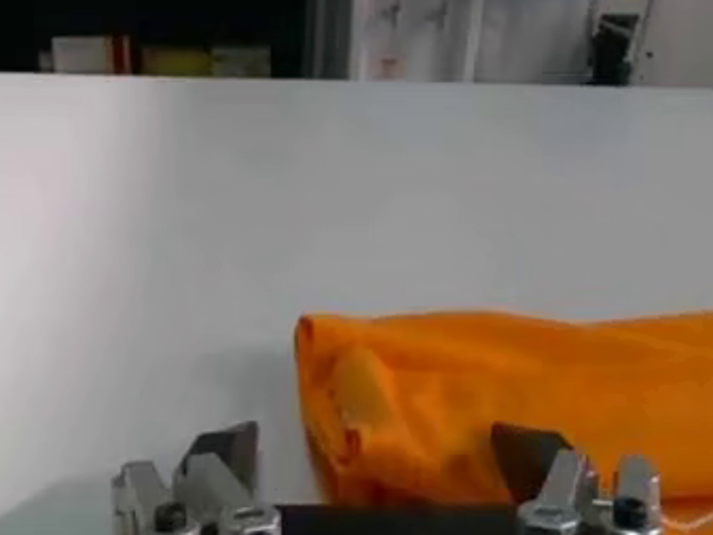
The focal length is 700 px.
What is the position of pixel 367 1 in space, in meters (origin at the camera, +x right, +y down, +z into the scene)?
(0.022, -0.564, 1.478)

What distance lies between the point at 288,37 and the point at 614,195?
1.505 metres

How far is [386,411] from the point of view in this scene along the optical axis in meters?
0.249

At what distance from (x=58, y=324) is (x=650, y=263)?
29.4cm

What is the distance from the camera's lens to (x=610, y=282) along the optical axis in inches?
13.87

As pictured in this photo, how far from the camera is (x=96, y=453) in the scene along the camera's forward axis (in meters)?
0.228

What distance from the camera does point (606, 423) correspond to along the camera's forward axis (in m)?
0.259

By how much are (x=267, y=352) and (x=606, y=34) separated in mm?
1900

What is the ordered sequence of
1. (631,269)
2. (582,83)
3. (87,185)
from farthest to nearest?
(582,83) > (87,185) > (631,269)

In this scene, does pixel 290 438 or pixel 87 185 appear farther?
pixel 87 185

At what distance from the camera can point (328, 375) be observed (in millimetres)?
266

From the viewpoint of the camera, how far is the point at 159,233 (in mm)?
361

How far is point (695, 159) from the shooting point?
0.518 metres

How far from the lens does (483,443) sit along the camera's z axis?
249 millimetres

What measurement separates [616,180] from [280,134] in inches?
9.28

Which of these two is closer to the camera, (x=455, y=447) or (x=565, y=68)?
(x=455, y=447)

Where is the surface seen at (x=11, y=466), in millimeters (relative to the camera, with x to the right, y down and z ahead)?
(-111, 64, 220)

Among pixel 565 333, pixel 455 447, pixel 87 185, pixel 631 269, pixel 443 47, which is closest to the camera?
pixel 455 447

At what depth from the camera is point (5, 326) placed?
0.283 m

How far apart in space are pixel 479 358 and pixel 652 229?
19.2 cm

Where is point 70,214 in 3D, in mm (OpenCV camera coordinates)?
(-155, -28, 373)

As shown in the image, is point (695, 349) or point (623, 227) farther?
point (623, 227)

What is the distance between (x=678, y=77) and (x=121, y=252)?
7.202 ft
